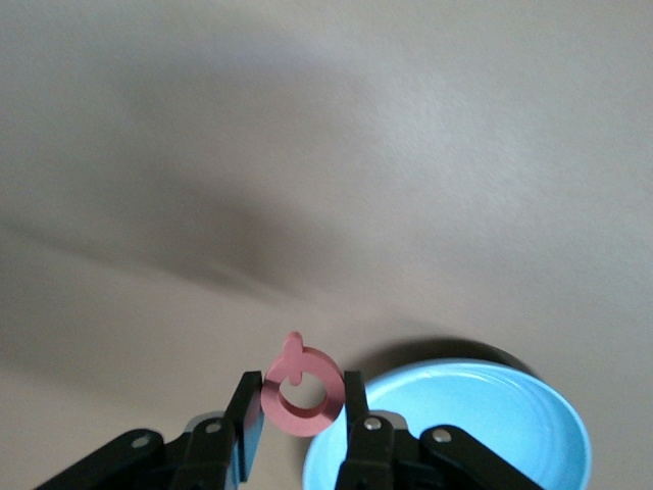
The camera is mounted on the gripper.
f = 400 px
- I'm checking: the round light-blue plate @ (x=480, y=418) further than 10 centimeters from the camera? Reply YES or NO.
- YES
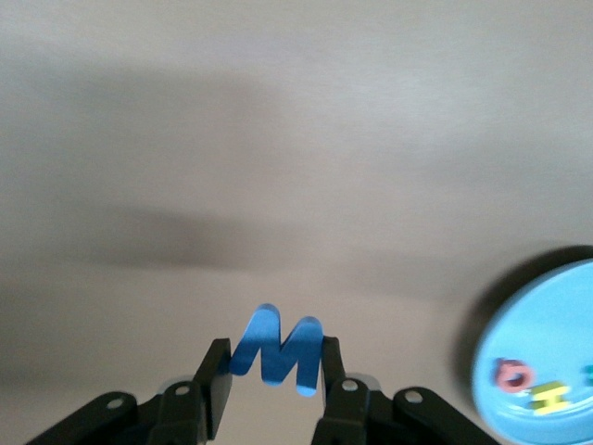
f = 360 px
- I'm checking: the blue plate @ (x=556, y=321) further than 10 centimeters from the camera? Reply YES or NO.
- YES
